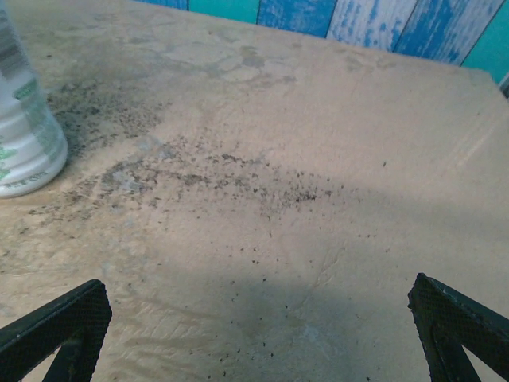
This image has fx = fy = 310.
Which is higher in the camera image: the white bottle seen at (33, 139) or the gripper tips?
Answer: the white bottle seen at (33, 139)
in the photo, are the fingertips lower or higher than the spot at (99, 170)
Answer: lower
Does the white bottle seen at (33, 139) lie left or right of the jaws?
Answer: left
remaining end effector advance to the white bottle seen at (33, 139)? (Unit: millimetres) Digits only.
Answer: 101
